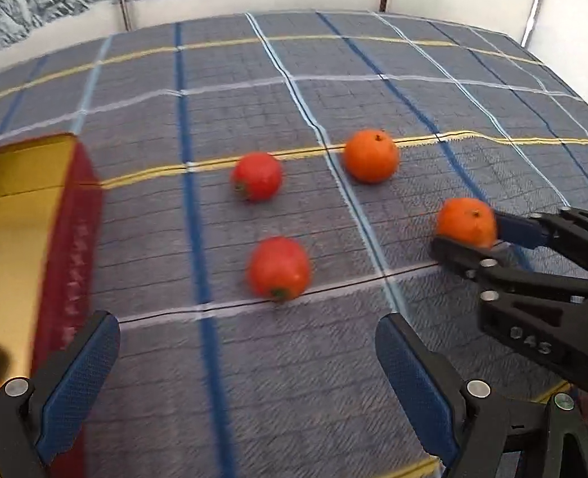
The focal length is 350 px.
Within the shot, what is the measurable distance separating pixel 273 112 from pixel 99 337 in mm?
239

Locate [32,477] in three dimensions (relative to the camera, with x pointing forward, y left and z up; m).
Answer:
(0.037, 0.043, -0.044)

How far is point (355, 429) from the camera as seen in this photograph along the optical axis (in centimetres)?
14.8

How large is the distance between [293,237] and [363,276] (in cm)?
4.8

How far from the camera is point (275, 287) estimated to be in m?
0.164

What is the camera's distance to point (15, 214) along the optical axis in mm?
196

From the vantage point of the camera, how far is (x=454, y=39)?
447mm

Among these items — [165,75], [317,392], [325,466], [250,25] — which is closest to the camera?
[325,466]

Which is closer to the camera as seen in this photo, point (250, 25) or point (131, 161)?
point (131, 161)

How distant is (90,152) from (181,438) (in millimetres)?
224

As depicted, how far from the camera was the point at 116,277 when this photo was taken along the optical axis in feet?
0.593

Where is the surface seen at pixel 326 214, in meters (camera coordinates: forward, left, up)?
(0.221, -0.021, 0.015)

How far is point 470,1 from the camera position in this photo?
568 mm

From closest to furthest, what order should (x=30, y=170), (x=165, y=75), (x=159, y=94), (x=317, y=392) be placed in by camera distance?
(x=317, y=392) → (x=30, y=170) → (x=159, y=94) → (x=165, y=75)

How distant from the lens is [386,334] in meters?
0.103

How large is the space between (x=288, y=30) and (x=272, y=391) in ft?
1.373

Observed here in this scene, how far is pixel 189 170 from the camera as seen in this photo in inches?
9.16

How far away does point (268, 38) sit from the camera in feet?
1.218

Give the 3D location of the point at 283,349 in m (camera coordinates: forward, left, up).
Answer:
(0.169, 0.004, -0.056)

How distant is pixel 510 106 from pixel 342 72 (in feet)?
0.705

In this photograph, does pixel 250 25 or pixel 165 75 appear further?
pixel 250 25

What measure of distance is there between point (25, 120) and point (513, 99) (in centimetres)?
57.3

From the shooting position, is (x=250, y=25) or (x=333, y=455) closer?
(x=333, y=455)
